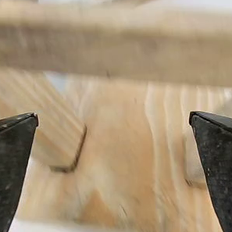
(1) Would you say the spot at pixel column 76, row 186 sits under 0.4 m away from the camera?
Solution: yep
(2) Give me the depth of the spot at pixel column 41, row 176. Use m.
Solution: approx. 0.186 m
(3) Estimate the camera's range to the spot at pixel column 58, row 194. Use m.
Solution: approx. 0.177 m
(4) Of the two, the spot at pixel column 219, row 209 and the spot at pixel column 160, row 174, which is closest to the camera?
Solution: the spot at pixel column 219, row 209
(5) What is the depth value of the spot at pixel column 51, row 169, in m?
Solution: approx. 0.186 m
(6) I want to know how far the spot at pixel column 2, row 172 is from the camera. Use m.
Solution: approx. 0.072 m
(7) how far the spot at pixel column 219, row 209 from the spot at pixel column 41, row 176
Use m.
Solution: approx. 0.143 m
